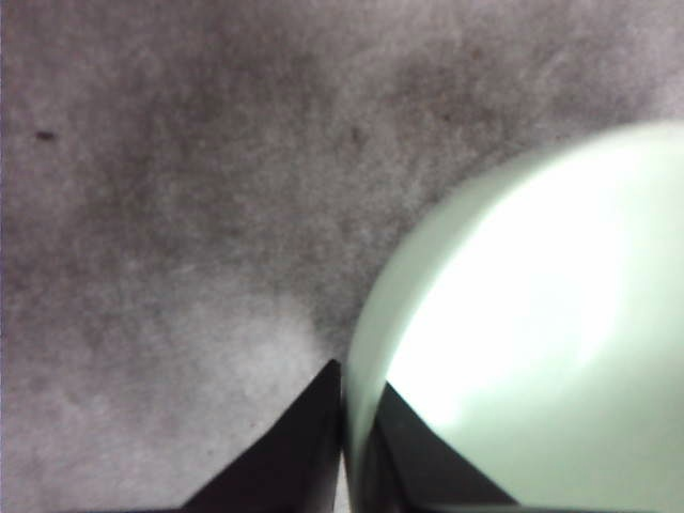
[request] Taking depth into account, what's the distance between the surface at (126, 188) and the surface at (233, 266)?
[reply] Estimated: 1.3 in.
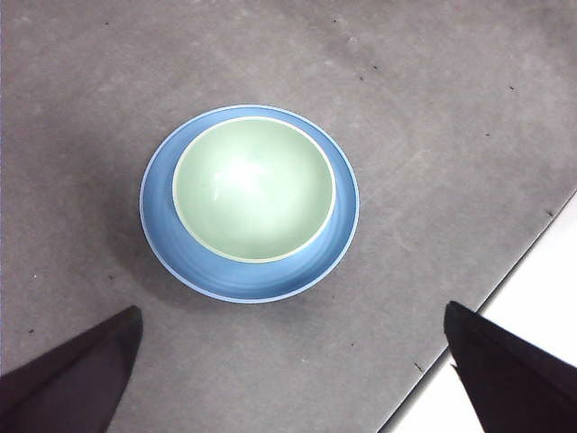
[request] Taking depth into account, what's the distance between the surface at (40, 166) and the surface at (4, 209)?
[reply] Estimated: 2.0 in.
